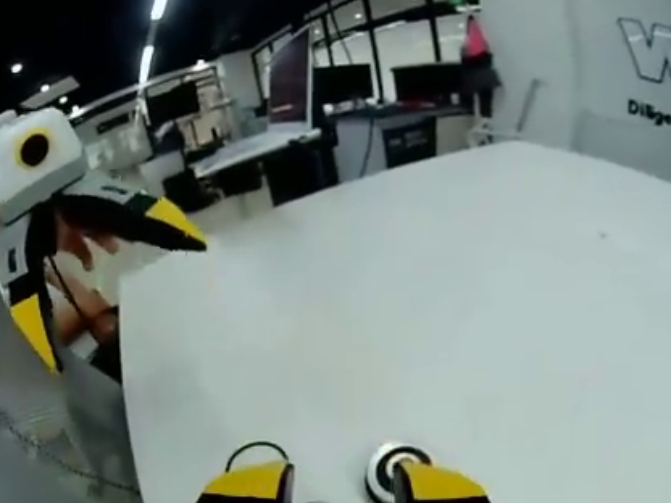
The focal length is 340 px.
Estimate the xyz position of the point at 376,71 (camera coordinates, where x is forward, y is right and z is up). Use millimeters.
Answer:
(3743, 478, 2216)

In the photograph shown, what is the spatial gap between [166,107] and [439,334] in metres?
3.742

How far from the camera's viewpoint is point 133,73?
153.60 inches

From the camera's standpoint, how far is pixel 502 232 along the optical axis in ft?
1.352

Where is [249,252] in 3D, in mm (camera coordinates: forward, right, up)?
(476, -123, 0)

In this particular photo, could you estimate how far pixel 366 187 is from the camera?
2.152 feet

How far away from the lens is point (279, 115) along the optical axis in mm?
824

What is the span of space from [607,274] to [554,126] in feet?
6.275

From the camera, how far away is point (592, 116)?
2.727ft

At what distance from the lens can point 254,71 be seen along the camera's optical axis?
4.787 metres

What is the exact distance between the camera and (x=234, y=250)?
490mm

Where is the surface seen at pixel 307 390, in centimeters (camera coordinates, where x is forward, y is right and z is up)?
(23.7, -2.1, -10.3)

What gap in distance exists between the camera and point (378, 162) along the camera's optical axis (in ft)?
7.063

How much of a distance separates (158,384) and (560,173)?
82.1cm

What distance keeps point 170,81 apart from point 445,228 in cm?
541.3

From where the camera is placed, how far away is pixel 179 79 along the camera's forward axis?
4.400 metres

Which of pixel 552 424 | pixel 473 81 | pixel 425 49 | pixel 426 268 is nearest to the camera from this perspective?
pixel 552 424

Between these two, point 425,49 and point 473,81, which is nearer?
point 473,81

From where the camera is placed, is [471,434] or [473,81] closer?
[471,434]

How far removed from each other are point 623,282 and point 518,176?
1.321ft

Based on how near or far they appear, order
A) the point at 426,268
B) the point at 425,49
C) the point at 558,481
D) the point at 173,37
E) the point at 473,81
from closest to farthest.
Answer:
the point at 558,481 < the point at 426,268 < the point at 473,81 < the point at 425,49 < the point at 173,37

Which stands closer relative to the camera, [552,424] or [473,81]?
[552,424]

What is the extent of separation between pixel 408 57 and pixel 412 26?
37.5 cm
